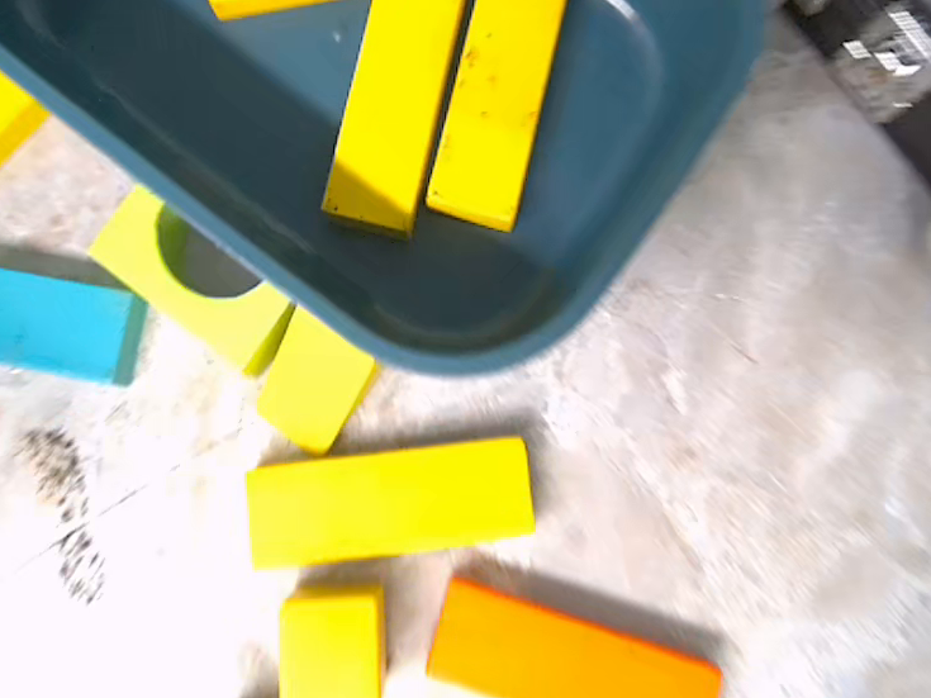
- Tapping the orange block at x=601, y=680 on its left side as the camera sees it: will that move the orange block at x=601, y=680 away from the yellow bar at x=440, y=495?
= yes
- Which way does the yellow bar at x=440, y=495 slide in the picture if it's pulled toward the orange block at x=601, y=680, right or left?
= right
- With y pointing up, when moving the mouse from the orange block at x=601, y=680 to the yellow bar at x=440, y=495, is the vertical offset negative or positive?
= positive
